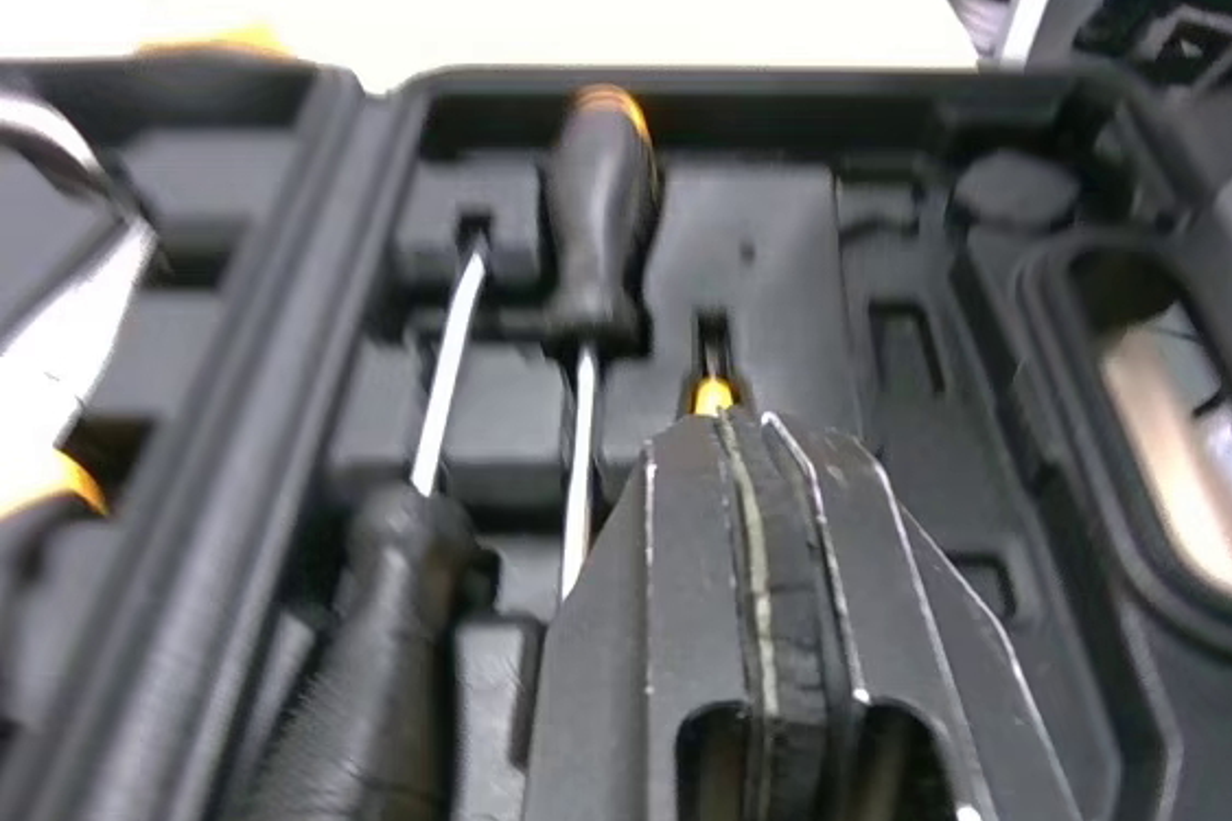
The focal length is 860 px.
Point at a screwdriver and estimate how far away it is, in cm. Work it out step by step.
Position in the image: (600, 174)
Endpoints: (548, 342), (640, 342)
Span in pixels = 640 - 548 = 92 px
Real span ≈ 1.9 cm
Distance = focal length × real span / span in pixels = 860 × 1.9 / 92 = 17.8 cm
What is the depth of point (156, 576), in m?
0.13
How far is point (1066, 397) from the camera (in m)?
0.15
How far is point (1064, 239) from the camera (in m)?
0.18
